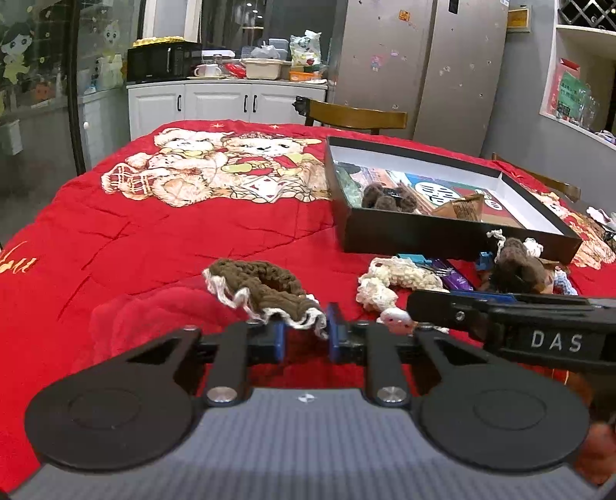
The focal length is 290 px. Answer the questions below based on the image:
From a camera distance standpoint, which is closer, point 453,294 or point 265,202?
point 453,294

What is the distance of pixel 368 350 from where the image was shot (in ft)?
0.279

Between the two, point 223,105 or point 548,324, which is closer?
point 548,324

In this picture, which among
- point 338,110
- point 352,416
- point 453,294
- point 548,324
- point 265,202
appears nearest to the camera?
point 352,416

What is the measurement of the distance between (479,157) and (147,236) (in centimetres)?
181.4

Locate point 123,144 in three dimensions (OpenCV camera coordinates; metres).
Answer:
(-1.411, -0.745, 1.772)

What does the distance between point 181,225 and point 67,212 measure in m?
0.149

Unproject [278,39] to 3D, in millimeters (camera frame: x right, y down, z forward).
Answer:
(-207, -1421, 1657)

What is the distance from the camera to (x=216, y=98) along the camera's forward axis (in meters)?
1.588

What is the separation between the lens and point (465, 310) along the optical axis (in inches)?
4.69

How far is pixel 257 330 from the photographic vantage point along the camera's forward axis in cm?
10.3

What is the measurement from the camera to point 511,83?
113.7 cm

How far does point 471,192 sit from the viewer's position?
0.383 meters

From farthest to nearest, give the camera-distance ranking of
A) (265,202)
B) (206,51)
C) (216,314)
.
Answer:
(206,51) → (265,202) → (216,314)

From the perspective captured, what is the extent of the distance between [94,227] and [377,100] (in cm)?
140.5

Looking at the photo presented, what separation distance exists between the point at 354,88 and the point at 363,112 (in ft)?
0.989

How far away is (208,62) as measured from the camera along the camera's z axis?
167.5 cm

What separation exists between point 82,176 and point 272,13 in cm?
210.7

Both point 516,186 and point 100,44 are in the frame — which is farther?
point 100,44

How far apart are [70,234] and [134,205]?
75mm

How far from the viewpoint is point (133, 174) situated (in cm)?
30.7

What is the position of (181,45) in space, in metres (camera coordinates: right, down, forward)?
(-0.820, -1.263, 1.405)

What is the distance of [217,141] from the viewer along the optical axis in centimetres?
44.8
